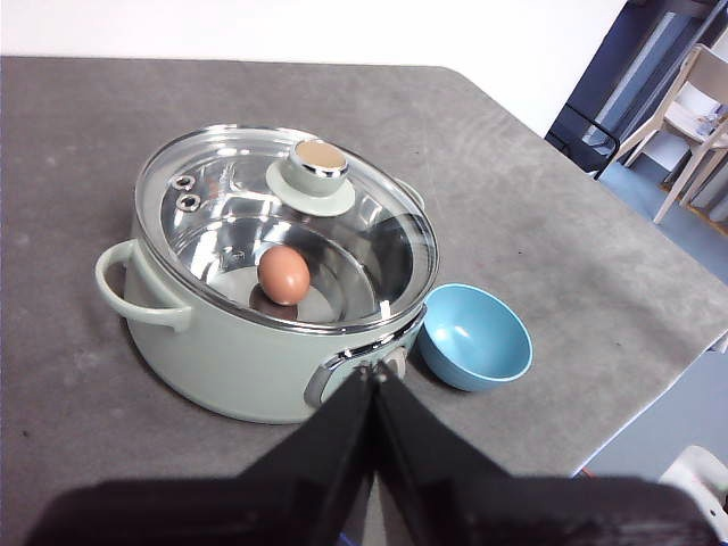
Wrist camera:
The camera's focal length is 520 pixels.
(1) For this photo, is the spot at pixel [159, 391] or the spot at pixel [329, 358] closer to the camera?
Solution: the spot at pixel [329, 358]
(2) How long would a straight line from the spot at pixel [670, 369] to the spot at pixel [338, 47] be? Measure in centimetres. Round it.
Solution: 77cm
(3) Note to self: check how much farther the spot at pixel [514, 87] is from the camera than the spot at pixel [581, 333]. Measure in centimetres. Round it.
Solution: 77cm
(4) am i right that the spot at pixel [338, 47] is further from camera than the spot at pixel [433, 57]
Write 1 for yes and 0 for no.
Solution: 0
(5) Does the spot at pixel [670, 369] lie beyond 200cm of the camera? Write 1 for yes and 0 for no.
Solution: 0
